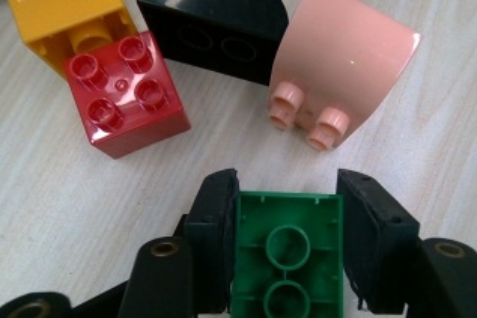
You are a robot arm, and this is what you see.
Query: I need the width of the red brick at 127,94.
(A) 1 cm (B) 6 cm (C) 3 cm (D) 13 cm
Result: (C) 3 cm
Query: How far off is the pink curved brick at 337,67 from the yellow brick at 63,26?
(A) 4 cm (B) 3 cm (C) 6 cm (D) 8 cm
Result: (D) 8 cm
Query: Estimate the distance between the camera and the pink curved brick at 337,67.
(A) 4 cm (B) 17 cm (C) 9 cm (D) 34 cm
Result: (C) 9 cm
Query: Determine the distance from the red brick at 127,94 to the black brick at 218,35. Round it.
Result: 4 cm
